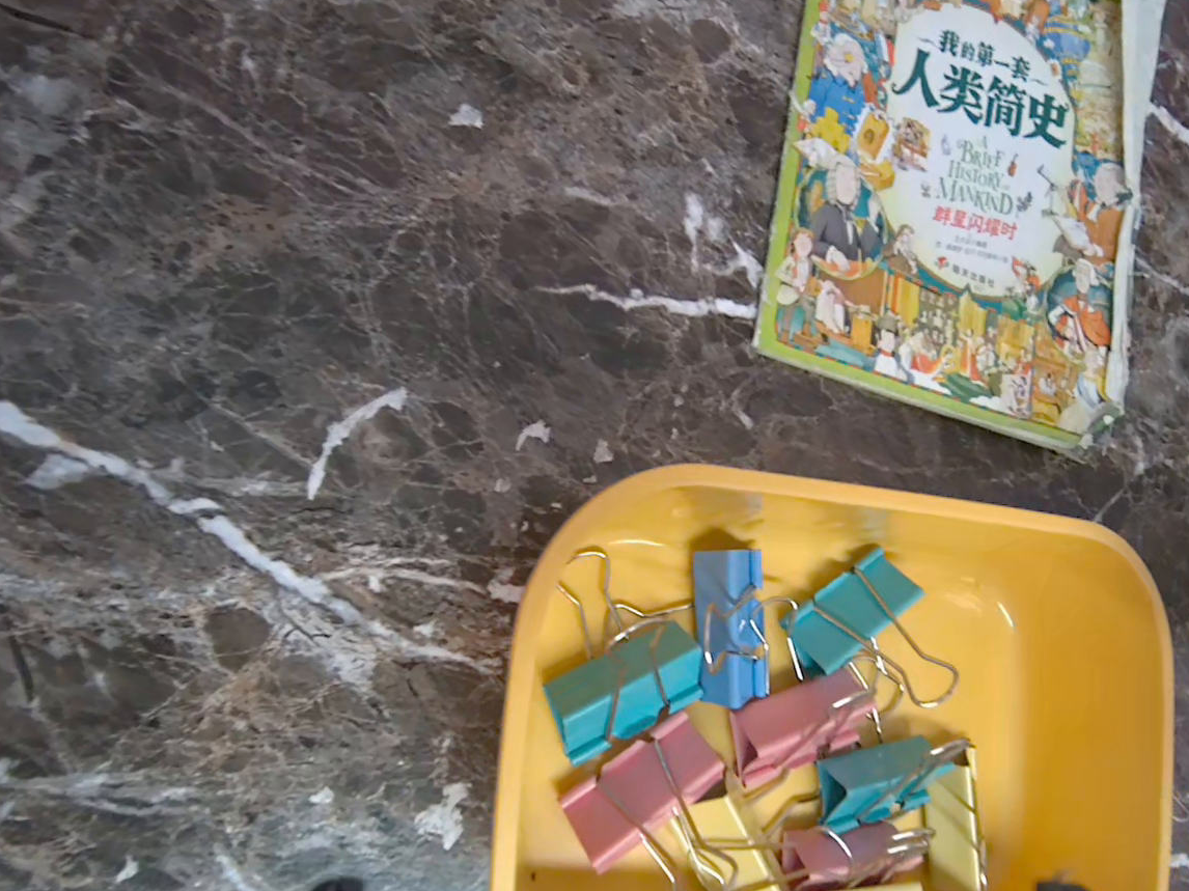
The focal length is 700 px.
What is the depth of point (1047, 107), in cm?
32.8
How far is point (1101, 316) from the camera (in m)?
0.33
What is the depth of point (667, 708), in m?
0.24
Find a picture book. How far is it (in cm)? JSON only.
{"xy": [951, 239], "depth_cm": 30.5}
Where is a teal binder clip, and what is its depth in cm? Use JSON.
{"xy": [876, 779], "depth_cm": 25.8}
